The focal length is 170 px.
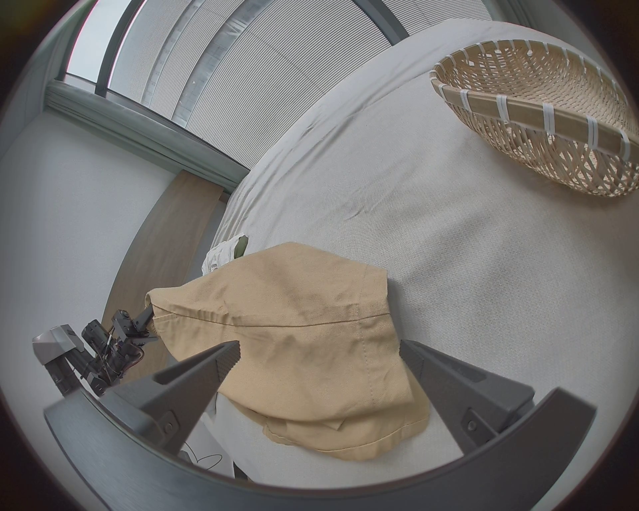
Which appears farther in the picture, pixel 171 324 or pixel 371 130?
pixel 371 130

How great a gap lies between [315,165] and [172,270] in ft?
3.25

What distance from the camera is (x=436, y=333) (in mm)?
111

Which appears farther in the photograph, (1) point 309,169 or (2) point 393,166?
(1) point 309,169

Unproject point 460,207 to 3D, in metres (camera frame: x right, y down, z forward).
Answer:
(0.127, -0.044, 0.126)

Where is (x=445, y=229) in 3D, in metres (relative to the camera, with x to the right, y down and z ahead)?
(0.112, -0.024, 0.132)

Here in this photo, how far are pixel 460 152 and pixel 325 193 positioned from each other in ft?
0.70

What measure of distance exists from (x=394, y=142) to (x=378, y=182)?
8.2 centimetres

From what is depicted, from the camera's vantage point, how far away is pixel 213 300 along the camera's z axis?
19.5 cm

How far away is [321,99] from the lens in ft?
2.32

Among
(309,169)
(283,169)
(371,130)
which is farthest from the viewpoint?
(283,169)

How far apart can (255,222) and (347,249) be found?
1.336ft

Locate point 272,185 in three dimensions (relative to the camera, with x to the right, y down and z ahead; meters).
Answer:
(-0.161, -0.238, 0.549)

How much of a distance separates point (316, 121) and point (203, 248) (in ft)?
3.40

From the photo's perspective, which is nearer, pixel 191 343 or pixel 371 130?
pixel 191 343

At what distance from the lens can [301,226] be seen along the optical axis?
31.4 cm

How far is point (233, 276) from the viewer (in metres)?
0.22

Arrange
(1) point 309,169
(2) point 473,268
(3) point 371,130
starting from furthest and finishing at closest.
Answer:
(1) point 309,169
(3) point 371,130
(2) point 473,268

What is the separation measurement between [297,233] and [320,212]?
0.06 meters

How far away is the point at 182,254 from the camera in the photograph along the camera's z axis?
2.902 ft

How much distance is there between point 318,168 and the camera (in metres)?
0.36

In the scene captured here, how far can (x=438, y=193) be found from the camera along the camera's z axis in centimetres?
14.7

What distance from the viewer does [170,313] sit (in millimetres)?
188
